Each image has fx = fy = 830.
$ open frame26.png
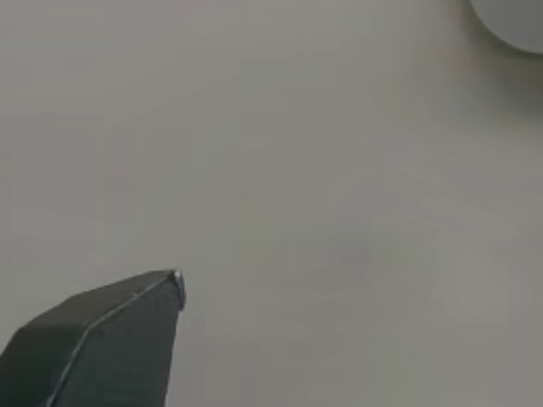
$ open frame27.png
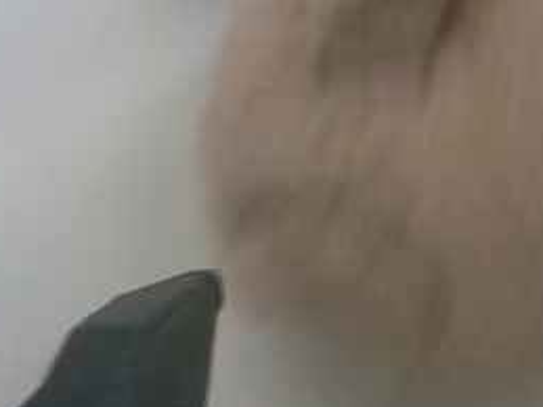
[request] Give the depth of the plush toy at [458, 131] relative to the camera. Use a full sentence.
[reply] Measured from the camera, the plush toy at [458, 131] is 10.0 cm away.
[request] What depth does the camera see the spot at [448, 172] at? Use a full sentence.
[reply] The distance from the camera to the spot at [448, 172] is 10.0 cm.
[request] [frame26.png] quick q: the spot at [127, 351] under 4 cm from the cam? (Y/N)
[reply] N
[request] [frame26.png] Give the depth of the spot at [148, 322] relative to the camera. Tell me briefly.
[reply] The depth of the spot at [148, 322] is 9.1 cm.
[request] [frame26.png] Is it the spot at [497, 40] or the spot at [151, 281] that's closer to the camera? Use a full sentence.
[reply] Checking the spot at [497, 40] against the spot at [151, 281], the one with less depth is the spot at [151, 281].
